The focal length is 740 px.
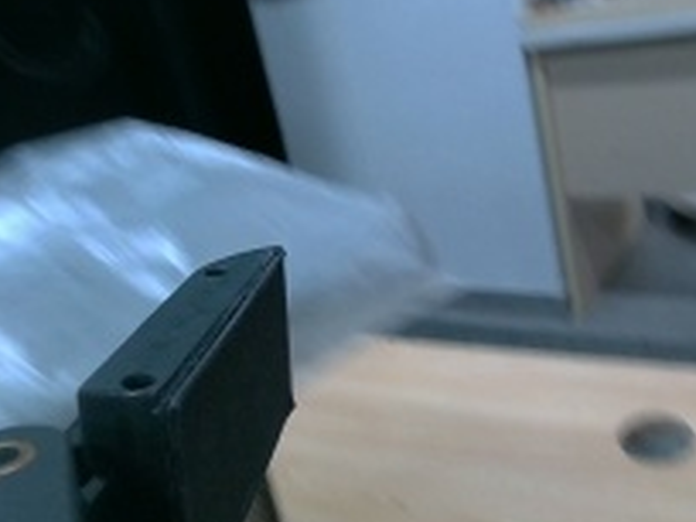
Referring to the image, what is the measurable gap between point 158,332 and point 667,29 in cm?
147.7

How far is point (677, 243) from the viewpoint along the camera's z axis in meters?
1.983

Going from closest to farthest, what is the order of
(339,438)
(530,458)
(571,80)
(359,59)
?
(530,458) → (339,438) → (571,80) → (359,59)

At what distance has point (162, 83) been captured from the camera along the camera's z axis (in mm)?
1720

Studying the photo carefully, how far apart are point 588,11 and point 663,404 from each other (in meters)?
1.196

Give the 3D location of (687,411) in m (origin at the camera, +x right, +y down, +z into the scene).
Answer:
(0.233, 0.104, 0.482)

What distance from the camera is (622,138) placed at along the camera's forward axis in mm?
1522

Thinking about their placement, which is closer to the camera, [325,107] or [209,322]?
[209,322]

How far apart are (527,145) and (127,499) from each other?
1650mm

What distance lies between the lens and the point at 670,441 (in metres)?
0.460

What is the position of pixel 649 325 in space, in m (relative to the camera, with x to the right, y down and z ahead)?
(0.713, 0.154, 1.667)

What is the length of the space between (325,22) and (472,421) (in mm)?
1437

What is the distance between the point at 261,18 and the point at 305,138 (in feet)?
1.041

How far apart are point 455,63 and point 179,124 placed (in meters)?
0.638

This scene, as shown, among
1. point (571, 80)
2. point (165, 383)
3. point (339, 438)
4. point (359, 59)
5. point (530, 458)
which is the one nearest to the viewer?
point (165, 383)

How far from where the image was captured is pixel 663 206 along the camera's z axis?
2.179m

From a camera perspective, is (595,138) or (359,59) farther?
(359,59)

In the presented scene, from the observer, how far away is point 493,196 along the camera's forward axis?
1760mm

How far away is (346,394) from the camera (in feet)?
2.045

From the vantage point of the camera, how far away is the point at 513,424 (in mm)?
522

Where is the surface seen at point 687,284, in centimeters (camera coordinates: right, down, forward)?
(86.0, 6.2, 177.2)

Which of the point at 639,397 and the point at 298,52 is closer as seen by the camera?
the point at 639,397

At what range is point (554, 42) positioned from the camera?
149.5 centimetres
